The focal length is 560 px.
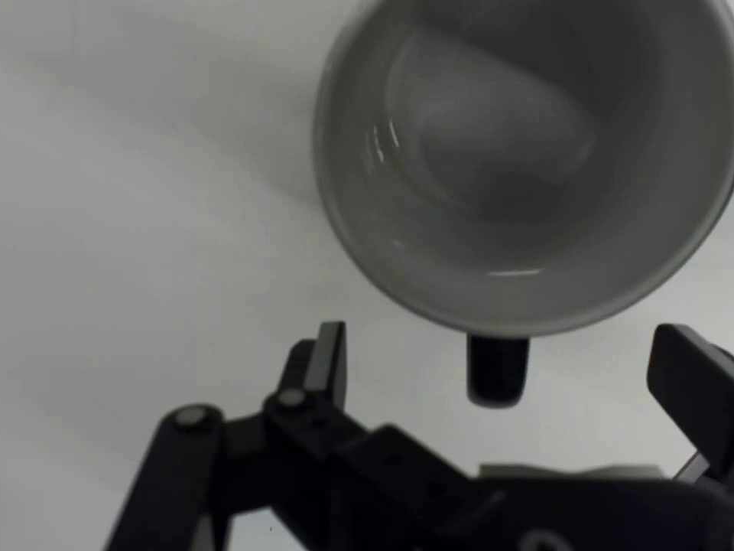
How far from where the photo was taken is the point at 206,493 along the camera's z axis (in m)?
0.09

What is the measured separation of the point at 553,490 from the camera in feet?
0.29

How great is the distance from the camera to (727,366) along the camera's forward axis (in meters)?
0.13

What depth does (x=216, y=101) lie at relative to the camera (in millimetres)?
217

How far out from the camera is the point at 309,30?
0.20m

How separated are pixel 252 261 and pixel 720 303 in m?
0.19

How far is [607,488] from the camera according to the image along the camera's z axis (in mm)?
92

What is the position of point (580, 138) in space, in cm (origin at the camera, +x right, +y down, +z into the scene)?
(7.7, -4.9, 19.8)

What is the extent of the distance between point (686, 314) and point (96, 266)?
9.88 inches

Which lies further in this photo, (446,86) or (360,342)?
(360,342)

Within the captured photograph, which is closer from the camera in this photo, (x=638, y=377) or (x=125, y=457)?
(x=638, y=377)

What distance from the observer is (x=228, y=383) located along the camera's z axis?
0.27 meters

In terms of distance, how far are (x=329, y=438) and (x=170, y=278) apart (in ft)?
0.55

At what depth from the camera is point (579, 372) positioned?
0.24m

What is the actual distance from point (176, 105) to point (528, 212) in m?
0.14

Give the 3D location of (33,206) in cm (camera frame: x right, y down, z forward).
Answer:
(-14.1, -2.9, 24.4)

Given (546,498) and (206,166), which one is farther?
(206,166)

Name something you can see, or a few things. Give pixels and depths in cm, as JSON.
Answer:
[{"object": "handle", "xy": [498, 375], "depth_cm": 16.6}]
